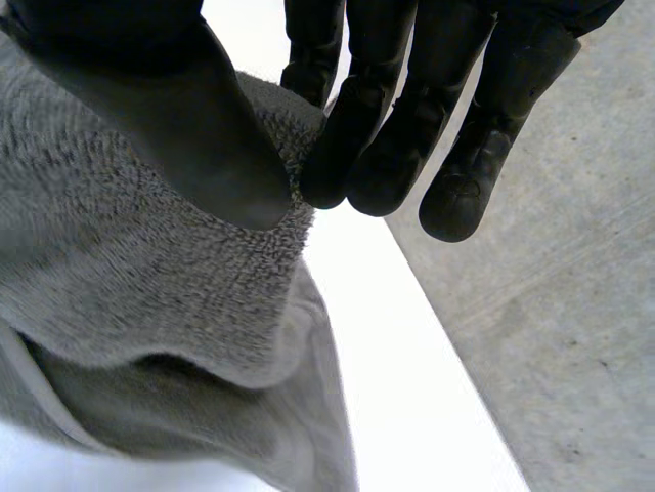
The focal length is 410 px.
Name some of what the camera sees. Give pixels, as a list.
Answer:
- towel (134, 278)

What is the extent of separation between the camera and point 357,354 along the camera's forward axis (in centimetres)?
47.9

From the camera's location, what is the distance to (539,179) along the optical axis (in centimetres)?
59.7

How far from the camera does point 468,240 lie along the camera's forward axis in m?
0.66

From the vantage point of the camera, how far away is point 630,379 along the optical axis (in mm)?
486

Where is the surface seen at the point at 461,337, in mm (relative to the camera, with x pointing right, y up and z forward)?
(217, -150, 636)

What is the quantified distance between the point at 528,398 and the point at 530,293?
0.14 meters

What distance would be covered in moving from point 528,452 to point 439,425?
0.16 m

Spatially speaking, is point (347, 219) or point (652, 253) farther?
point (347, 219)

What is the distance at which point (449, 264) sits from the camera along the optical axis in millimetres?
671

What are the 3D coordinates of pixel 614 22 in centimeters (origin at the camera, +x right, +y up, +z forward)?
(41.1, 31.2, 56.6)

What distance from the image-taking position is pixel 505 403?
0.58 m

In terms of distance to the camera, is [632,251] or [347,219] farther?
[347,219]

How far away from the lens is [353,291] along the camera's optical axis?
1.831 ft

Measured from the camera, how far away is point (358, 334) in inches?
19.84

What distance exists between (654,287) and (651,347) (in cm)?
7.3

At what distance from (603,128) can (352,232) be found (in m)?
0.38
